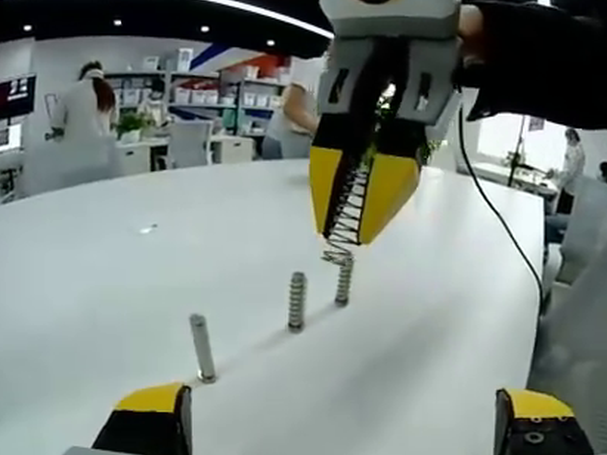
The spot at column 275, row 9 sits 3705 mm from the camera.
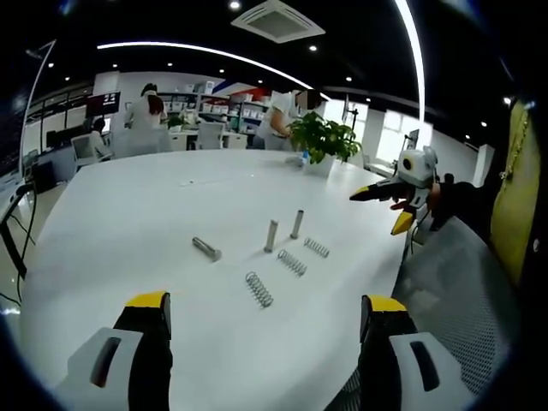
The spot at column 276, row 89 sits 5088 mm from the camera.
